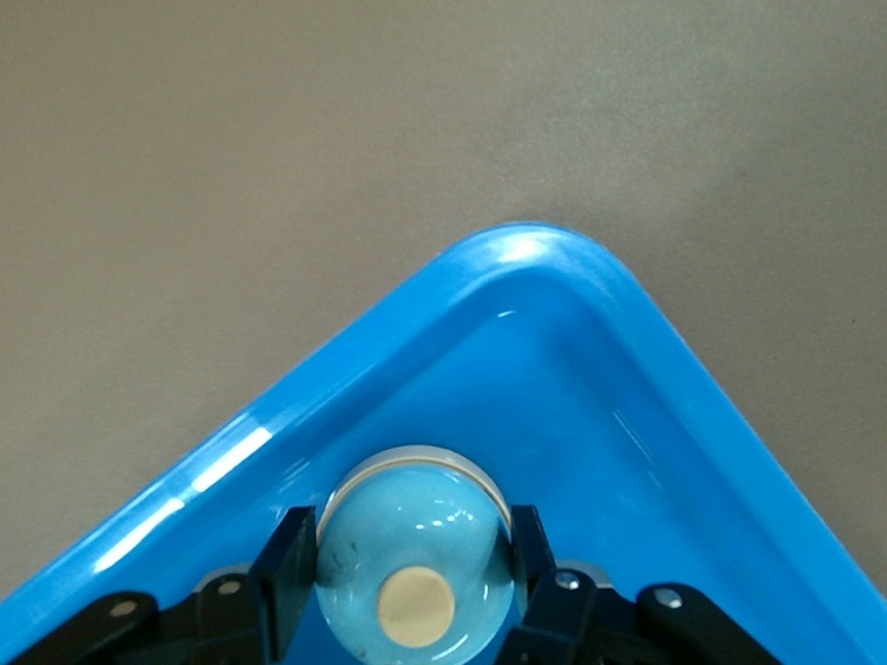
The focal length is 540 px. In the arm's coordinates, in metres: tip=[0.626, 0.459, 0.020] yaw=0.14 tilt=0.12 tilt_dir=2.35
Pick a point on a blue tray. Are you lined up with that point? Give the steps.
Blue tray: pixel (524, 356)
Going straight down, the gripper lands at: (411, 529)
Offset right in the picture ≈ 0.037 m
Offset up in the picture ≈ 0.052 m
Picture right, in the arm's axes = (cos(yaw), sin(yaw)) = (cos(0.14), sin(0.14)) = (0.990, 0.140)
Picture up, in the arm's axes = (-sin(yaw), cos(yaw)) = (-0.140, 0.990)
Move = offset right × picture right + offset up × picture up = 0.037 × (0.990, 0.140) + 0.052 × (-0.140, 0.990) = (0.029, 0.057) m
Target = tip + move = (0.626, 0.459) + (0.029, 0.057) = (0.655, 0.516) m
Length of the move = √(0.029² + 0.057²) = 0.064 m
Lined up (within 0.02 m)? 0.064 ≥ 0.02, so no
